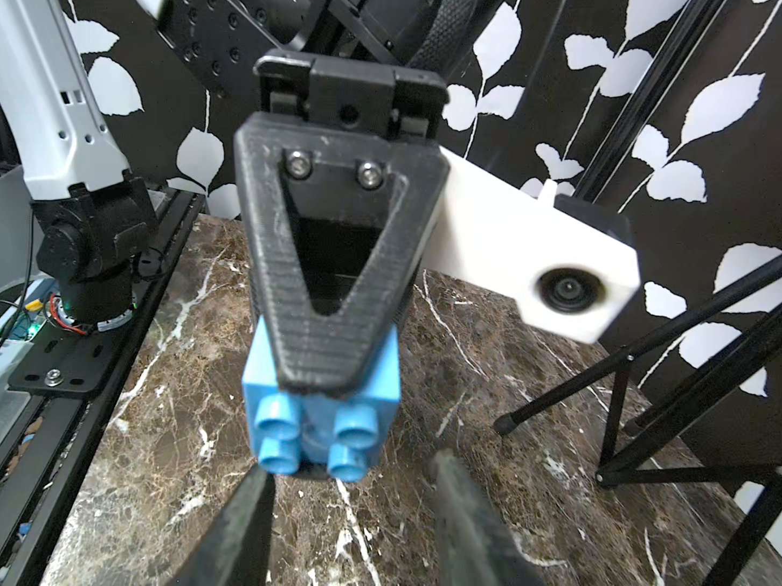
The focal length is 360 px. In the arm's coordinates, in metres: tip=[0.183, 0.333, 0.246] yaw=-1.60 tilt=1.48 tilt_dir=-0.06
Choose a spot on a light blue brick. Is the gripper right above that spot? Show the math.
Light blue brick: at (344, 430)
Going straight down, the gripper lands at: (350, 478)
Gap right in the image ≈ -0.009 m
Gap up in the image ≈ -0.006 m (as if seen from straight overhead; perspective puts the point's pixel above the landing spot)
Image right, in the arm's axes = (cos(yaw), sin(yaw)) = (cos(-1.60), sin(-1.60)) = (-0.029, -1.000)
Image up, in the arm's axes = (-sin(yaw), cos(yaw)) = (1.000, -0.029)
Move = gap right × image right + gap up × image up = -0.009 × (-0.029, -1.000) + (-0.006) × (1.000, -0.029) = (-0.006, 0.009) m
Target = tip + move = (0.183, 0.333) + (-0.006, 0.009) = (0.177, 0.342) m
Distance to move = √((-0.006)² + 0.009²) = 0.011 m
Lined up (within 0.02 m)? 0.011 < 0.02, so yes
